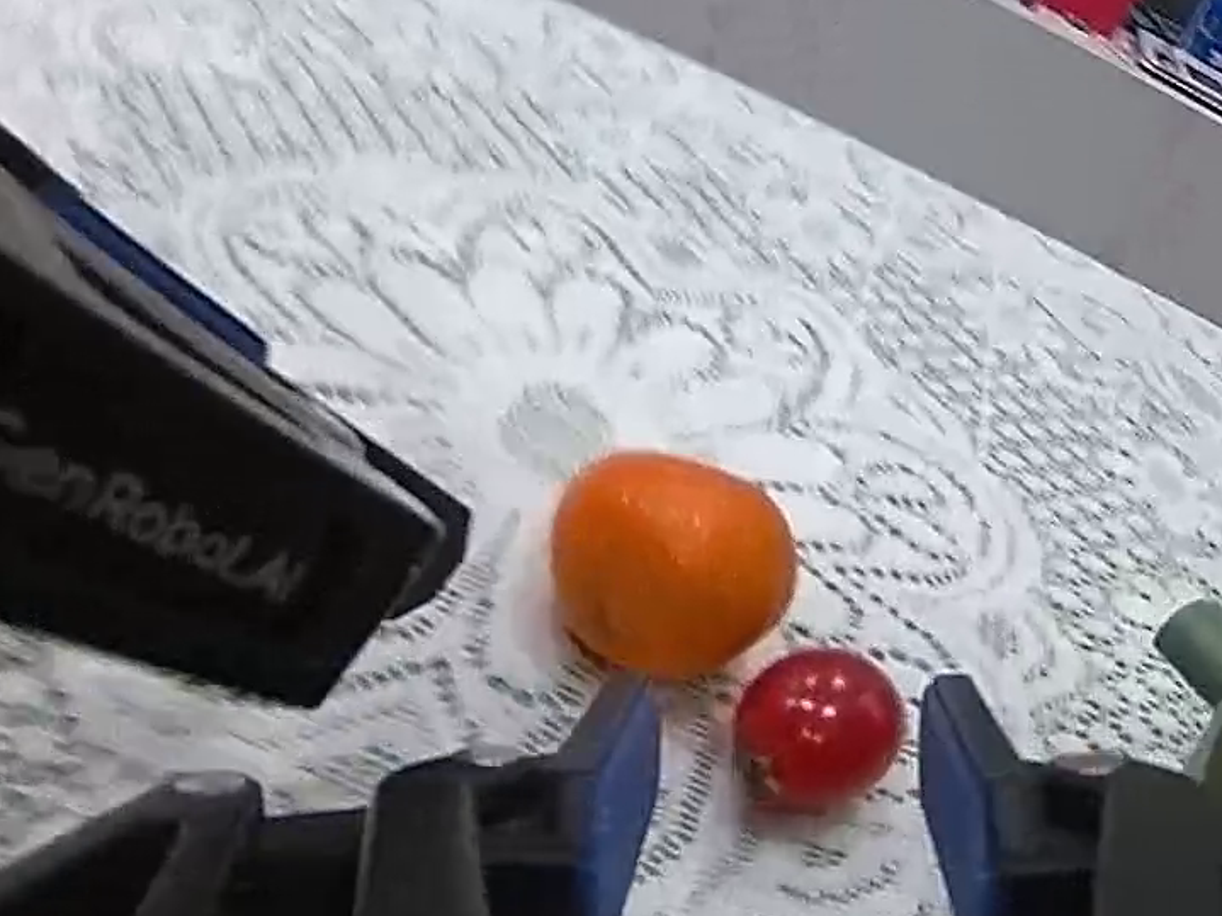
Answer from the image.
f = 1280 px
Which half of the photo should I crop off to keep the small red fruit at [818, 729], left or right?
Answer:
Left.
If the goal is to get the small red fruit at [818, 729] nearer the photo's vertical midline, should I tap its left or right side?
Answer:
Right.
